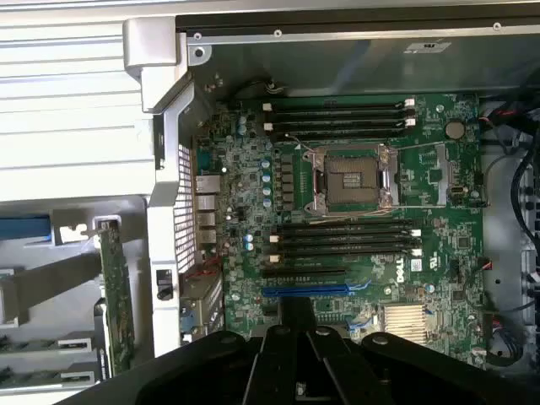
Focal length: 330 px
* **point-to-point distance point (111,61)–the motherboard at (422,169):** 36.8 centimeters
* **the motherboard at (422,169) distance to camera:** 35.5 centimeters
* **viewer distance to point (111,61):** 37.7 centimeters
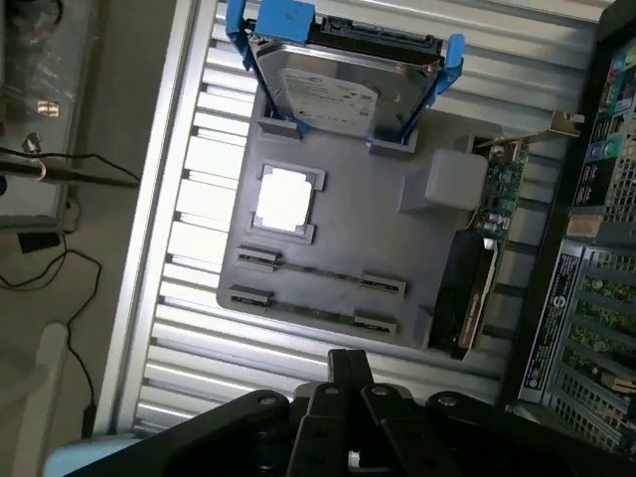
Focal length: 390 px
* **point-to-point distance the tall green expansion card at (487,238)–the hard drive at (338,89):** 14.5 centimeters
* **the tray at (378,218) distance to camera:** 34.3 centimeters
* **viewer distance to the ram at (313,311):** 34.9 centimeters
